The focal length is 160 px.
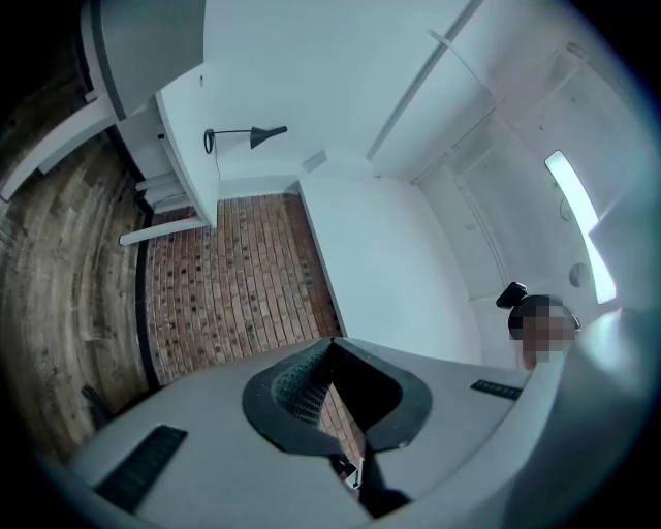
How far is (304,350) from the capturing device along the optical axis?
88 millimetres

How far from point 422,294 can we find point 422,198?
1.280m

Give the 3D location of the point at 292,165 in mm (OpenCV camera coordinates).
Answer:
(-305, -806, 1147)

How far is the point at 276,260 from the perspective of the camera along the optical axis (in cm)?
103.6

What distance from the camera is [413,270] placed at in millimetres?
1234

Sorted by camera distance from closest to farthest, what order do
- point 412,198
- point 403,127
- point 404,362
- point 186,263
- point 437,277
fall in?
point 404,362 → point 186,263 → point 403,127 → point 437,277 → point 412,198

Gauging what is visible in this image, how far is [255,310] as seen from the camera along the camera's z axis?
88.5cm

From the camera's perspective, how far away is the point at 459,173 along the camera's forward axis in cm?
130.0

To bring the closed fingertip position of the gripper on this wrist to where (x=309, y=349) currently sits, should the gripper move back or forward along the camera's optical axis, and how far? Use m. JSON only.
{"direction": "back", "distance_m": 0.021}

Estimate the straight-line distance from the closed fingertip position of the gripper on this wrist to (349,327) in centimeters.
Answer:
86.6

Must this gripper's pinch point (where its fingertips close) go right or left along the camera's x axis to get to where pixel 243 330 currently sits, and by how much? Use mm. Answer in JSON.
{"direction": "left", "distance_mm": 525}

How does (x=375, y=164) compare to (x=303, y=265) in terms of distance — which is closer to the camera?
(x=303, y=265)

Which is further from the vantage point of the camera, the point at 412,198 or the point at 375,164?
the point at 412,198

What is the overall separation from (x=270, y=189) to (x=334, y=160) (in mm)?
570

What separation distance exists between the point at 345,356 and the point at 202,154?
1.022 metres

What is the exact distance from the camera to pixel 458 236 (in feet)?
4.772

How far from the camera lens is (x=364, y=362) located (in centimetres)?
7.3

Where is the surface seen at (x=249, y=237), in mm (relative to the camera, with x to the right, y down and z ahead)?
(-569, -185, 1026)

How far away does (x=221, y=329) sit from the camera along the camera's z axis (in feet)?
2.551

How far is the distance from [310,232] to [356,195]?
54.7 cm

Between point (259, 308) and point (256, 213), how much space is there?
2.323 ft

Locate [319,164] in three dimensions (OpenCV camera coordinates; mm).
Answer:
(-79, -779, 1109)

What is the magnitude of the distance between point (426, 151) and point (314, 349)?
6.477 feet

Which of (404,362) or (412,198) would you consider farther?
(412,198)

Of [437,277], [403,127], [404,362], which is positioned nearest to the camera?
[404,362]

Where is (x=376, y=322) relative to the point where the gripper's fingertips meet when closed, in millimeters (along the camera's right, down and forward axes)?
(300, 341, 855)

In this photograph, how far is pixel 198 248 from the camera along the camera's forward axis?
87.4 centimetres
